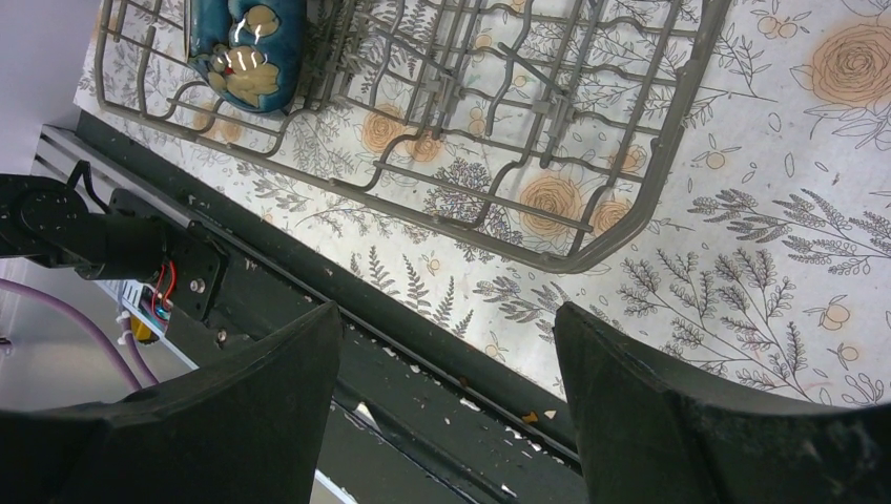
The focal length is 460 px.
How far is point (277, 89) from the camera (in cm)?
32.1
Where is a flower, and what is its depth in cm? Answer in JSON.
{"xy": [852, 58], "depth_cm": 23.0}
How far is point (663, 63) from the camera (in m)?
0.268
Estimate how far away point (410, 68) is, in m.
0.346
